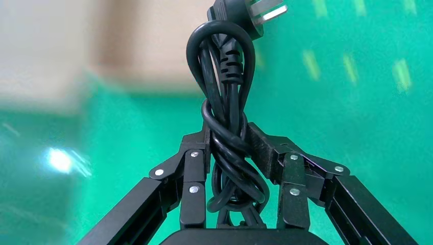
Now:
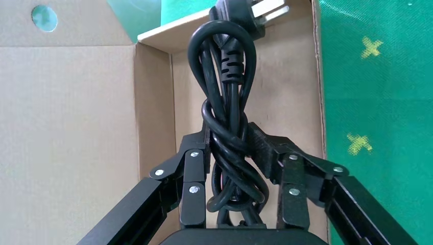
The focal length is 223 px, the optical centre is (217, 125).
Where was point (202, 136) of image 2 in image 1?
on the gripper
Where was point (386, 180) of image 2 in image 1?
[277, 44]
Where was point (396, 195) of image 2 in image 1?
[281, 51]
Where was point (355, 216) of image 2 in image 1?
on the gripper
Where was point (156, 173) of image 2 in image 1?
on the gripper
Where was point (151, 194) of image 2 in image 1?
on the gripper
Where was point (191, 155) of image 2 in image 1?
on the gripper
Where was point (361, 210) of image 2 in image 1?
on the gripper
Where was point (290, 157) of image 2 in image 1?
on the gripper
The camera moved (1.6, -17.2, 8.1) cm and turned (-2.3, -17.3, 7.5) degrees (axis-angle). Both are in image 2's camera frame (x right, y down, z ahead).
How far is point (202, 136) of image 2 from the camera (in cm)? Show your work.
In image 1: it moves with the camera, so can't triangulate
Depth by eye ≈ 14.3 cm
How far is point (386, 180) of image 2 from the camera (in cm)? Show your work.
In image 1: (277, 44)
Lens distortion: small
With the camera's turn undone = (277, 44) rotated by (2.3, 17.3, -7.5) degrees = (346, 9)
Shift in y = 9 - 180 = -171 px
Pixels from centre = 9 - 125 = -116 px
Depth = (focal length · move down - pixels from centre · move ahead) / shift = (223 · (-17.2) - (-116) · 8.1) / (-171) = (-3835.6 - (-939.6)) / (-171) = -2896 / (-171) = 16.9 cm
